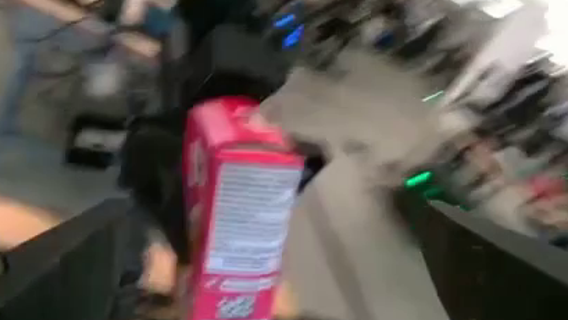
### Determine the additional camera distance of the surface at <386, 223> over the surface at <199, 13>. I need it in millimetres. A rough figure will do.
3405

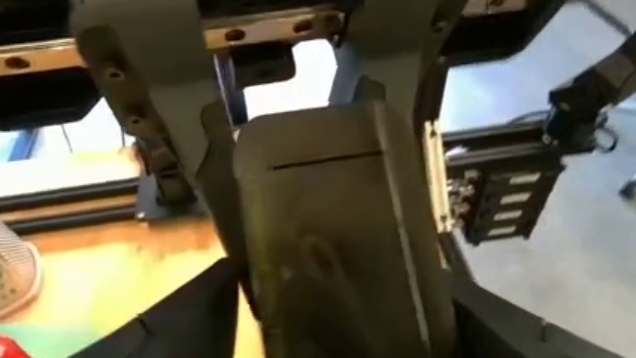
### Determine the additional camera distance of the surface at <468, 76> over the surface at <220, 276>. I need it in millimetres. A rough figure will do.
2300

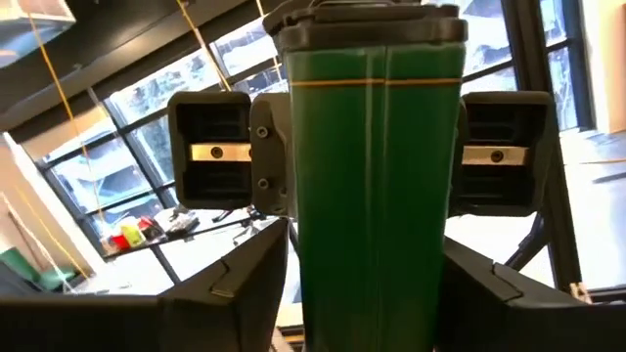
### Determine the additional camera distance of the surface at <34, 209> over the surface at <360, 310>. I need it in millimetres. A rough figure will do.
3576

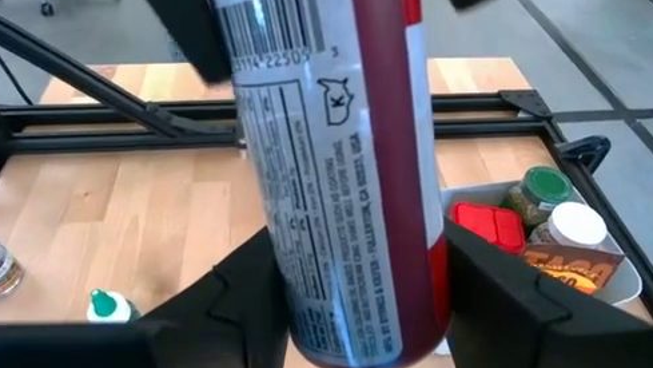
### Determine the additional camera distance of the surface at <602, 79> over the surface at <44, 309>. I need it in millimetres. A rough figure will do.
1758

